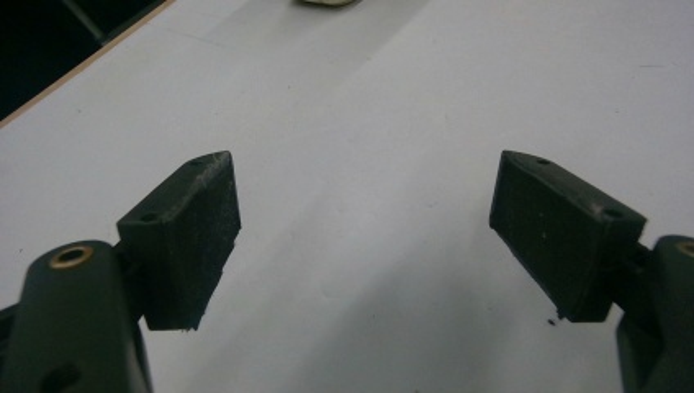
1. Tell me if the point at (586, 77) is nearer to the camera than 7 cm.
No.
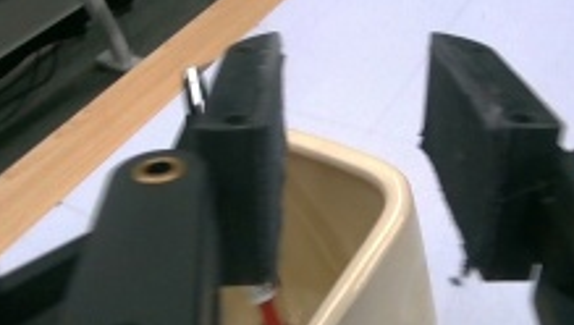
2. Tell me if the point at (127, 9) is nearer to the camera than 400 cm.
Yes.
